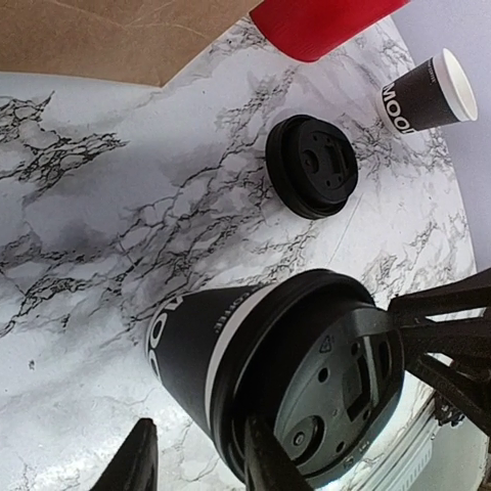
sideways move needed to align with the black lid?
Options: right 9 cm | left 9 cm
Answer: right 9 cm
I'm teleoperating. How do I nudge the gripper in its own frame to get to the cup located at (433, 96)?
Options: right 25 cm, up 12 cm and forward 27 cm | right 25 cm, down 12 cm and forward 27 cm | left 25 cm, down 12 cm and forward 27 cm | left 25 cm, up 12 cm and forward 27 cm
Answer: right 25 cm, up 12 cm and forward 27 cm
How much reach is still needed along the approach axis to get level with the black lid?
Options: 20 cm | 29 cm
Answer: 20 cm
